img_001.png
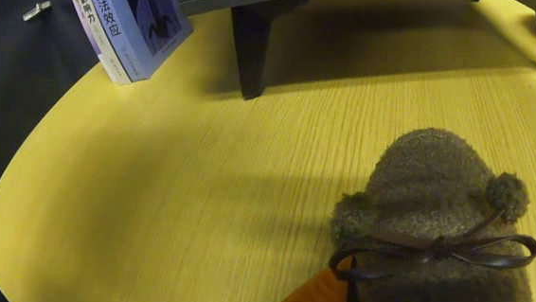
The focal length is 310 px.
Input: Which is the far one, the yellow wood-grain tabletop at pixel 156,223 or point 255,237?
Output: The yellow wood-grain tabletop at pixel 156,223
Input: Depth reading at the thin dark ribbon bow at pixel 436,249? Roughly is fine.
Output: About 96 mm
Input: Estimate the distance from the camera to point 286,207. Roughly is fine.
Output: About 207 mm
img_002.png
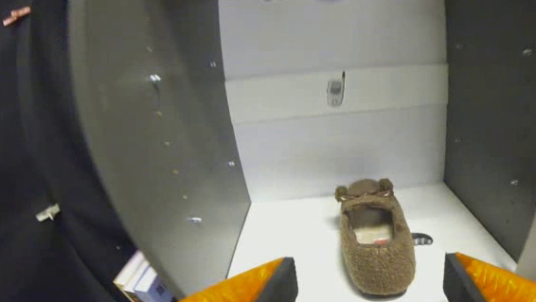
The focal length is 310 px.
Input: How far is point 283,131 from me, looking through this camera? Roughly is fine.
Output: About 472 mm
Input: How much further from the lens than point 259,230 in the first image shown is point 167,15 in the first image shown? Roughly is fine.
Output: About 250 mm
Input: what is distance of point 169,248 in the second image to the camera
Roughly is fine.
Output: About 247 mm
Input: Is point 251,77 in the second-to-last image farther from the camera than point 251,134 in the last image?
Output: No
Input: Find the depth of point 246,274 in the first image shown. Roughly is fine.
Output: About 182 mm
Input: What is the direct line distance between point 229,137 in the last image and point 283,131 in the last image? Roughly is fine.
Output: About 81 mm
